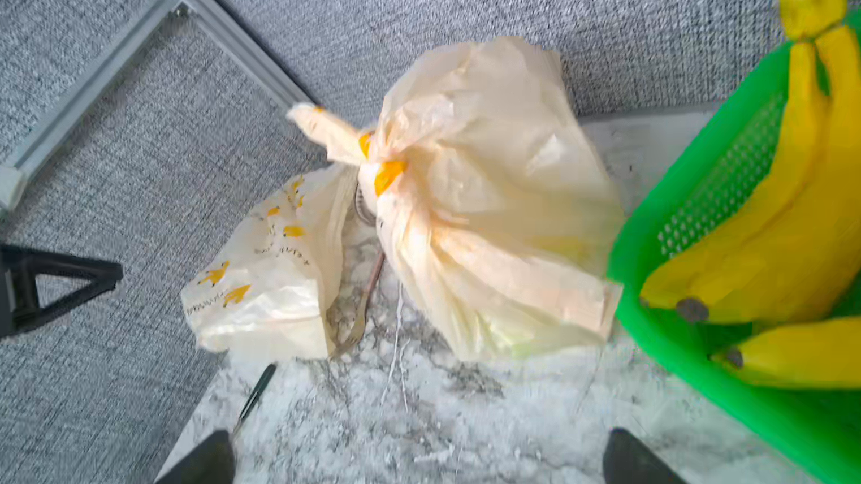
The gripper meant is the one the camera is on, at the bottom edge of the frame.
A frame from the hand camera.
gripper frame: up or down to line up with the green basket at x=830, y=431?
Shift down.
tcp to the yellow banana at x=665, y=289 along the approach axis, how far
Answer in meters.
0.135 m forward.
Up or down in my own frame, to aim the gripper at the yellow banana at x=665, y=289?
Go down.
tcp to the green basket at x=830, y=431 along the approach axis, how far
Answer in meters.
0.065 m forward.
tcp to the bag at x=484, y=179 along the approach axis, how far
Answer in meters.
0.207 m forward.
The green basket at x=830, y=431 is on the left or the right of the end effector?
right
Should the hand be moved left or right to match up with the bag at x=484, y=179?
From what I can see, right.
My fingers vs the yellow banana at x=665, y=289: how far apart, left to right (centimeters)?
Just about 15.0 cm to the right.
